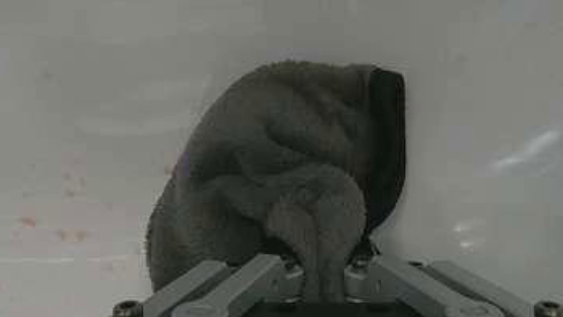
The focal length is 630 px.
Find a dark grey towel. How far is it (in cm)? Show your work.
Location: (290, 164)
Opposite edges: (174, 169), (400, 188)
Span in the image = sqrt((400 - 174)**2 + (188 - 169)**2) = 227 px
Real span ~ 7.6 cm
Distance = focal length * real span / span in the image = 630 * 7.6 / 227 = 21.1 cm
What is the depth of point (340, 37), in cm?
19.4
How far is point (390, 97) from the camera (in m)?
0.20
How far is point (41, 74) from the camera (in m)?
0.21
